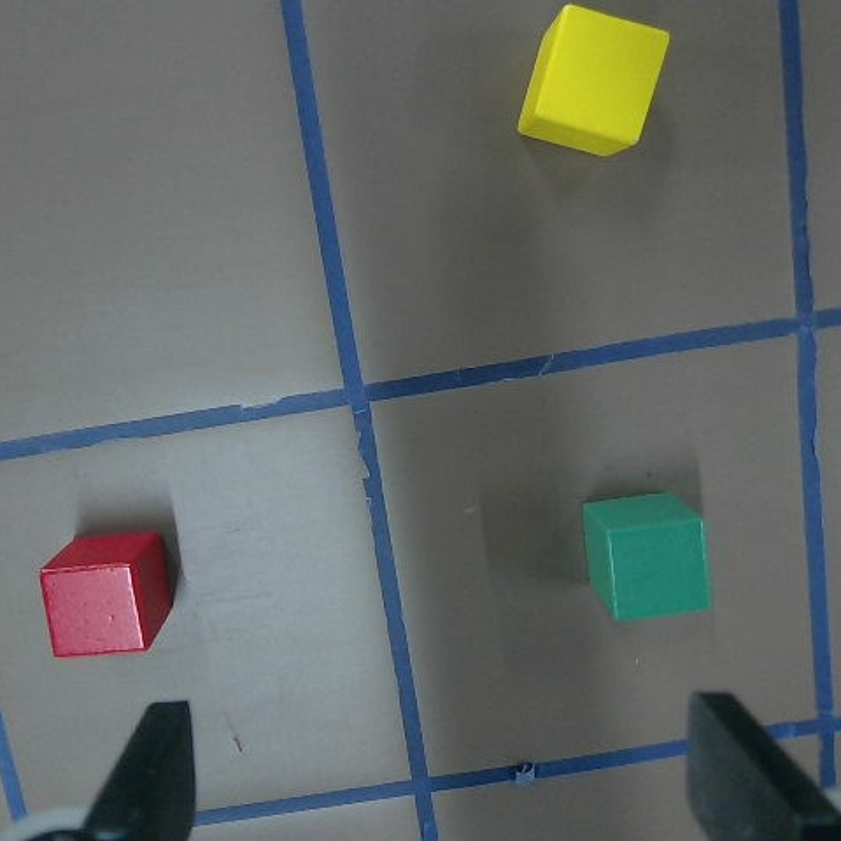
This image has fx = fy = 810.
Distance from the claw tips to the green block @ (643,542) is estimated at 10.6 inches.
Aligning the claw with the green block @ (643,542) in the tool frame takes 4.7 inches right and 1.1 inches down.
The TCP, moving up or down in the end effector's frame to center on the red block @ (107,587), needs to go 2.1 inches down.
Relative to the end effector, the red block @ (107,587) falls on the left.
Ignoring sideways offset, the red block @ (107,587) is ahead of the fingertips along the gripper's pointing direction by 9.5 inches.
